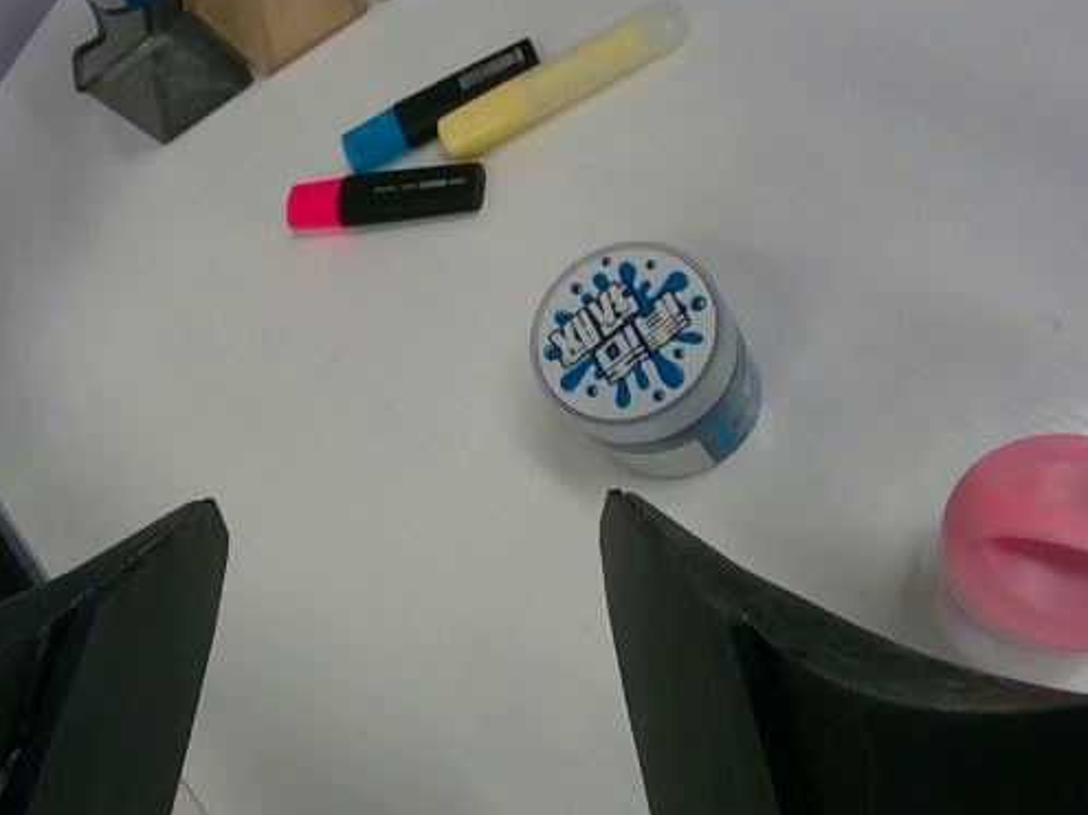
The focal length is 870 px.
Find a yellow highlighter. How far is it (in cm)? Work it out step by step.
Pixel: (469, 132)
Endpoints: (445, 144), (683, 15)
Apparent span = sqrt((683 - 445)**2 + (144 - 15)**2) = 271 px
Actual span ~ 11.8 cm
Distance from the camera = focal length * actual span / apparent span = 870 * 11.8 / 271 = 37.9 cm
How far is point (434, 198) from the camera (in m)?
0.402
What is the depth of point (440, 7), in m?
0.454
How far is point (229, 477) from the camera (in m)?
0.425
